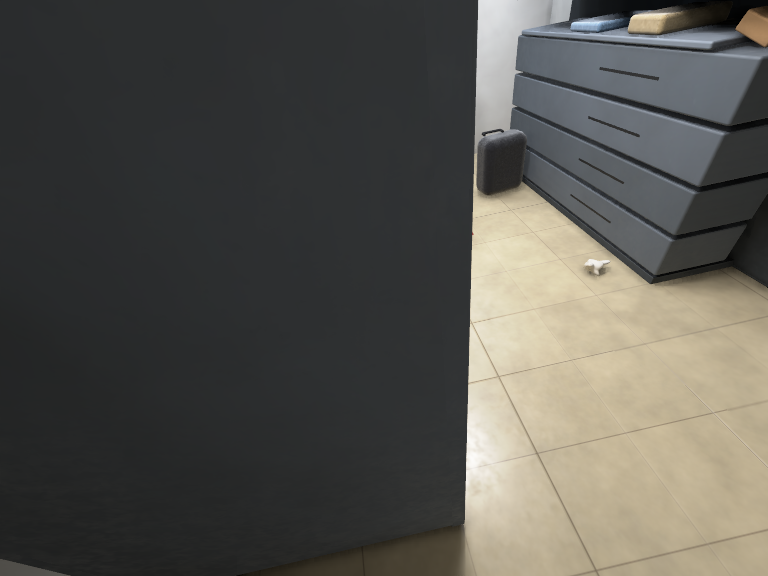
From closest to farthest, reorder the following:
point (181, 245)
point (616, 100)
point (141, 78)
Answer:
point (141, 78)
point (181, 245)
point (616, 100)

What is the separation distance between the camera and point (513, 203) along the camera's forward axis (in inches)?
108.27

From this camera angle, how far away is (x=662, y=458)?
3.977ft

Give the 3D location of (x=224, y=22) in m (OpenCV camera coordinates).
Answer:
(-0.115, -0.191, 0.237)

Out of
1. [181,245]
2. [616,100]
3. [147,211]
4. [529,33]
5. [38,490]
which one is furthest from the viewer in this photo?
[529,33]

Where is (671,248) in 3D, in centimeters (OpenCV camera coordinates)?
(148.3, -20.4, 169.5)

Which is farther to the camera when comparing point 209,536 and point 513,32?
point 513,32

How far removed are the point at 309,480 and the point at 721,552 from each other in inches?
50.52

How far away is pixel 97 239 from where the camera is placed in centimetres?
32.2

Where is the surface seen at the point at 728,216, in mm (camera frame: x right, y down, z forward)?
(1693, -351, 1616)

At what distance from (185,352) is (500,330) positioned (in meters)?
1.612

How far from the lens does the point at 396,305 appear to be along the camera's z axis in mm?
439

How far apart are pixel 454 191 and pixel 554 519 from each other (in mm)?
1291

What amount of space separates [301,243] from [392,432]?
0.463m

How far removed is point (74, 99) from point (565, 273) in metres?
2.232

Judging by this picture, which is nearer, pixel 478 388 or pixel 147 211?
pixel 147 211

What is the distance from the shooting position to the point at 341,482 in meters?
0.771

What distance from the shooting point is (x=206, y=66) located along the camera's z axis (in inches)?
9.87

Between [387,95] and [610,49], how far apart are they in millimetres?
2233

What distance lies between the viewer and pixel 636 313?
171.9 centimetres

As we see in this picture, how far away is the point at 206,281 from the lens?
0.370m

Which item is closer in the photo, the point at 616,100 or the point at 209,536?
the point at 209,536

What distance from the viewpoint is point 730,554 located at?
99.8 cm
